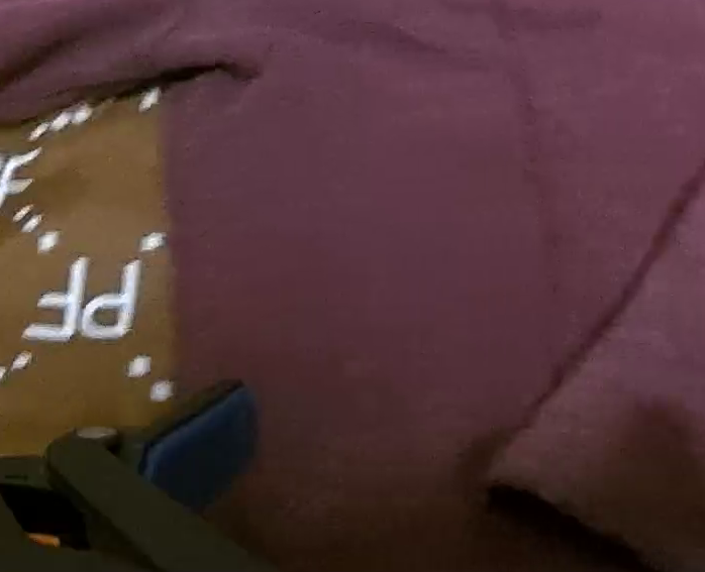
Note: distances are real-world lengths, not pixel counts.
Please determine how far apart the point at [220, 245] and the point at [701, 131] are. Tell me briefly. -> It comes to 16.8 cm.
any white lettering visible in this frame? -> Yes, white printed letters
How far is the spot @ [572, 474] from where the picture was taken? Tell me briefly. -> It's 16.7 cm away.
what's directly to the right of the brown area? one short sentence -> A maroon-purple fabric is directly to the right of the brown area.
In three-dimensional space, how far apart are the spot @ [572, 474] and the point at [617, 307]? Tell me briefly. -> It comes to 5.3 cm.
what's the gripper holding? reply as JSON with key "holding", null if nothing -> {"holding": null}
